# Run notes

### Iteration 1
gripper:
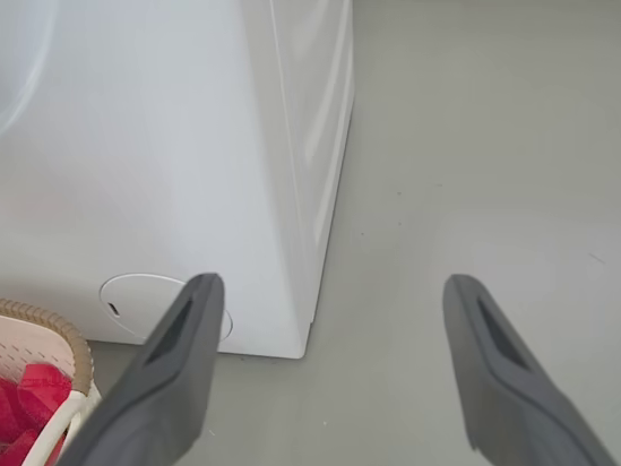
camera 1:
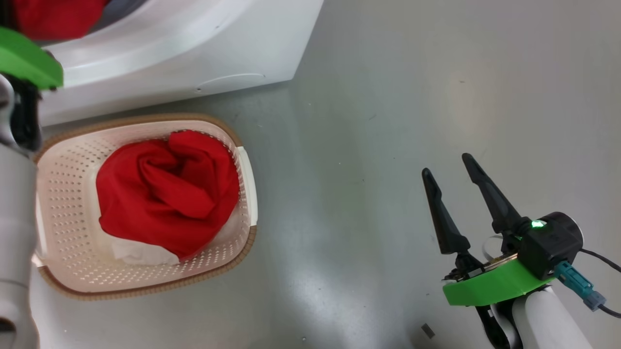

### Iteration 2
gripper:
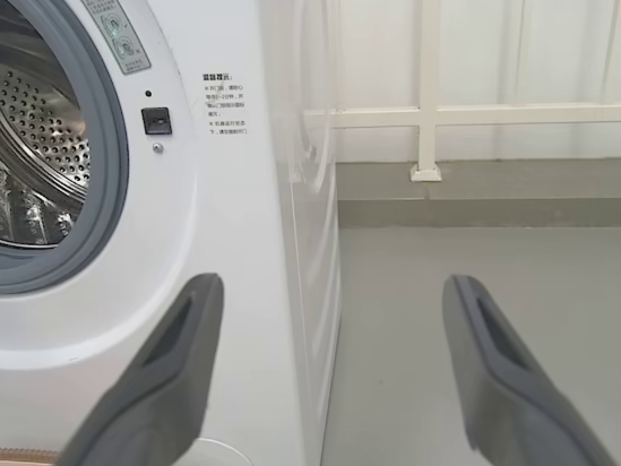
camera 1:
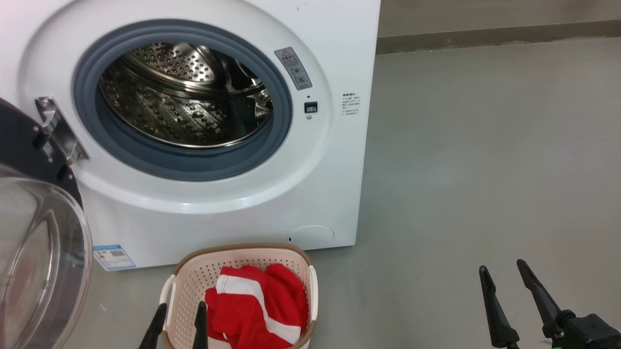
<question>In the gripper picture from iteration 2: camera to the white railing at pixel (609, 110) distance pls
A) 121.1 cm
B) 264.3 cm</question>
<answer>A</answer>

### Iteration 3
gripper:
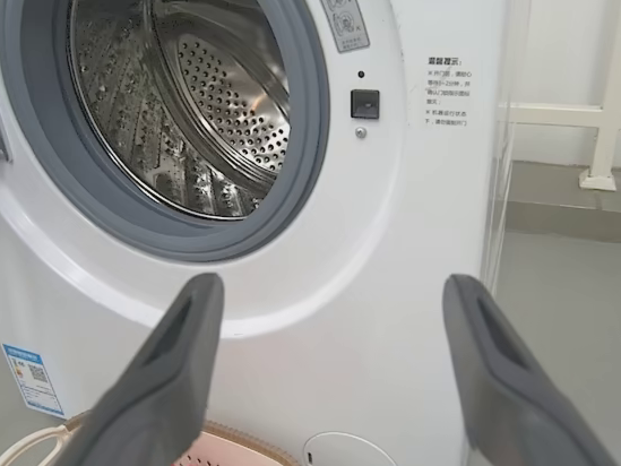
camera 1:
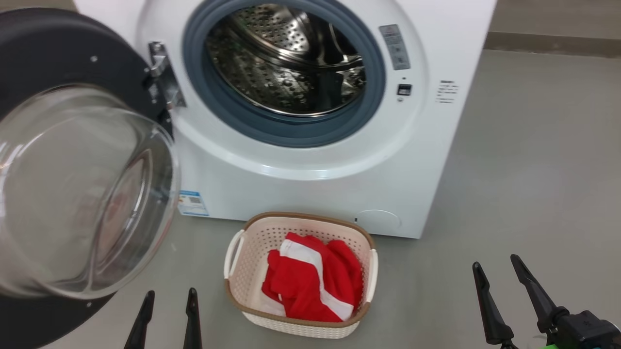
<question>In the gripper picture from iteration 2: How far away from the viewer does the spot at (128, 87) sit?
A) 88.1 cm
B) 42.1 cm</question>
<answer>B</answer>
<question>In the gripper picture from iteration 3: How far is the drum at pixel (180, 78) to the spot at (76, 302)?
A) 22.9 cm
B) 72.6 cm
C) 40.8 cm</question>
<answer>C</answer>
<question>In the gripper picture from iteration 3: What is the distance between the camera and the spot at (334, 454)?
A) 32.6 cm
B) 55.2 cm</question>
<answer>B</answer>
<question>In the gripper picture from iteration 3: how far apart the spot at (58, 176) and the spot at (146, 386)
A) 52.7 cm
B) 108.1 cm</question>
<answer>A</answer>
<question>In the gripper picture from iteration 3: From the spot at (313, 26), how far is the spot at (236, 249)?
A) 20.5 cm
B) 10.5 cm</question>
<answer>A</answer>
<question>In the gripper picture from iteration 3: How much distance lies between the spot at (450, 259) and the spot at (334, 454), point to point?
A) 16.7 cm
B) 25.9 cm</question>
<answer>B</answer>
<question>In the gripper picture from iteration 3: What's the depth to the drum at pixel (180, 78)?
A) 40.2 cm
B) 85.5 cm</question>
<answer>B</answer>
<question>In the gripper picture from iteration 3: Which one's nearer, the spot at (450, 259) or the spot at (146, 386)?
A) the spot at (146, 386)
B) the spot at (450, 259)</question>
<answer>A</answer>
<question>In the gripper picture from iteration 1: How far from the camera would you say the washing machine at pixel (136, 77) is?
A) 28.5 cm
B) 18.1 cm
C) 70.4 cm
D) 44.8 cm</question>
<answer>A</answer>
